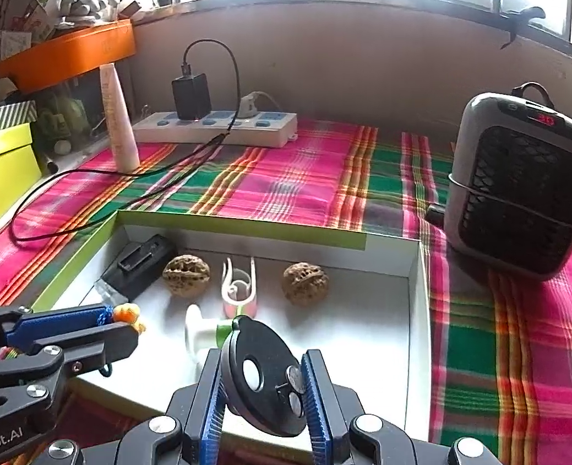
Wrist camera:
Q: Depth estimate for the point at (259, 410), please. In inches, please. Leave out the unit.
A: 3.4
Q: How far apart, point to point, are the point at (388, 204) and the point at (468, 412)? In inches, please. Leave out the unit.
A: 8.1
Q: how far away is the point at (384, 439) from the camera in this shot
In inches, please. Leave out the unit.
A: 2.6
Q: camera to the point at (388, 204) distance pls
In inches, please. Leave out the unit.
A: 12.3
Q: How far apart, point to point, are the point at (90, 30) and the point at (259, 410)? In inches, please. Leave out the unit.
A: 23.1
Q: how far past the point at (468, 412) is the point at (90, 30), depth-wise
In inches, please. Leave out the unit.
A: 10.3
